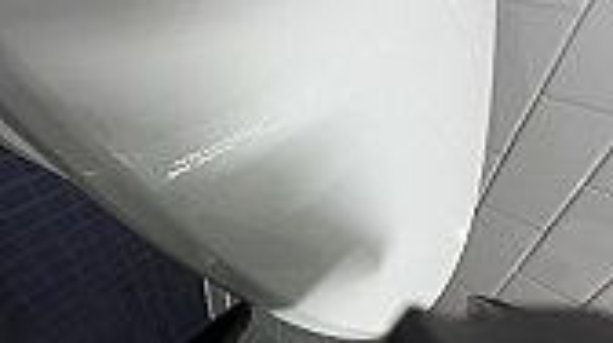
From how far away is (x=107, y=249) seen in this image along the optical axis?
29.52 inches

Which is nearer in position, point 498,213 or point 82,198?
point 498,213

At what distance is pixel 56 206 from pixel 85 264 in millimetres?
168

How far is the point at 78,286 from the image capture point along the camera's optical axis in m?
0.72

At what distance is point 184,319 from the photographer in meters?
1.10

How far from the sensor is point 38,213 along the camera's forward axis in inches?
23.58

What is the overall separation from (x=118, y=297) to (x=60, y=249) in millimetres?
235

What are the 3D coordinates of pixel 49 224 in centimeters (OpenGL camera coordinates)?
(-48.4, -8.5, -62.2)

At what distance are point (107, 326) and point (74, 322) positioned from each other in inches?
3.96

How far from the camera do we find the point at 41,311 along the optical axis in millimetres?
676

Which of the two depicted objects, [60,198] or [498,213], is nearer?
[498,213]

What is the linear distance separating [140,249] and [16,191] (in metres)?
0.32

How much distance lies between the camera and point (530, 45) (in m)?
0.32

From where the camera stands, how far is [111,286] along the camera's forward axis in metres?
0.80

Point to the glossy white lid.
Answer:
(301, 166)

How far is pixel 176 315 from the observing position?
1064mm

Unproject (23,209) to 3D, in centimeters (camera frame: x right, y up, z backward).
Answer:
(-49.4, -5.3, -57.7)
